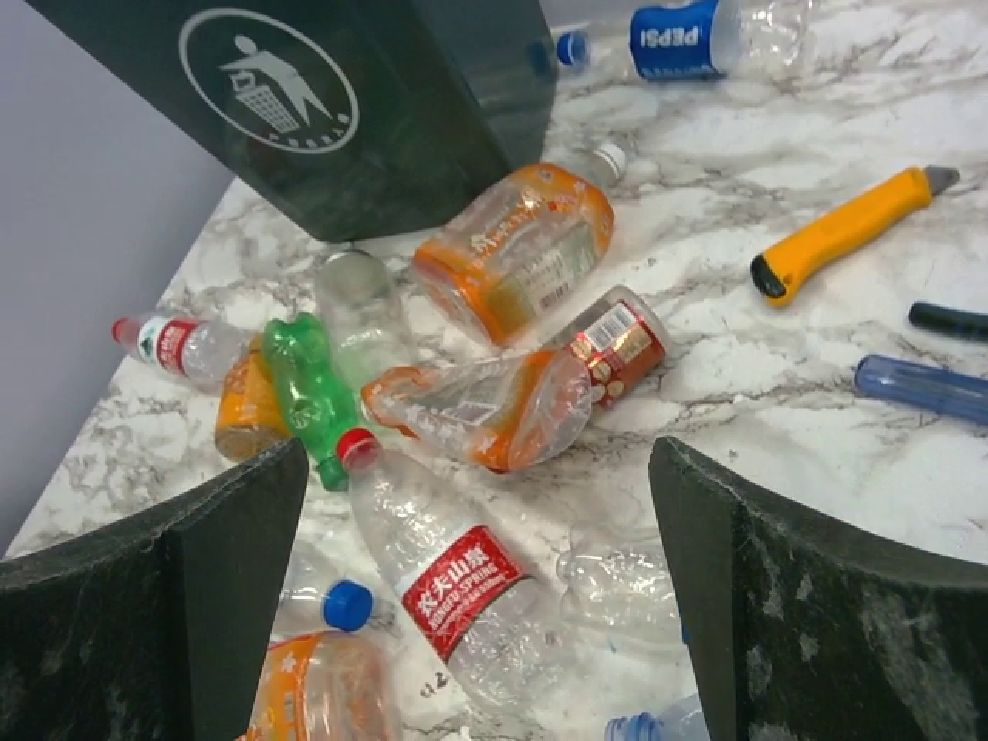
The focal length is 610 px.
versus the bottle at (485,613), the white cap at (609,150) in camera depth: farther
direction to move the yellow handle at (852,224) to reach the bottle at (485,613), left or right: left
To align with the gripper, the white cap at (609,150) must be shifted in the image frame to the left.
With the yellow handle at (852,224) as the reference, the label at (474,570) lies to the left in the picture.
